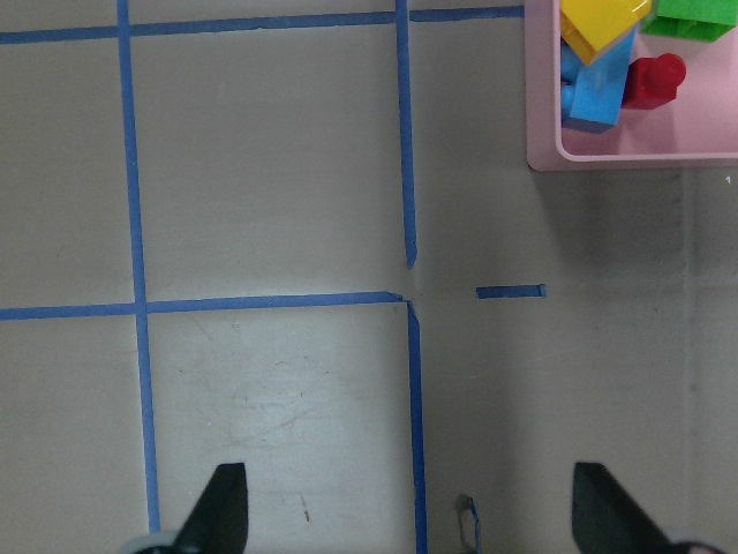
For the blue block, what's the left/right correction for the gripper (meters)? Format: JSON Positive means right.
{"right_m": 0.161}
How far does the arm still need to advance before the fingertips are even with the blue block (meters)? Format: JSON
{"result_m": 0.288}
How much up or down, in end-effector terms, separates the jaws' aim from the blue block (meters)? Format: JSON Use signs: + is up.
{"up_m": 0.179}
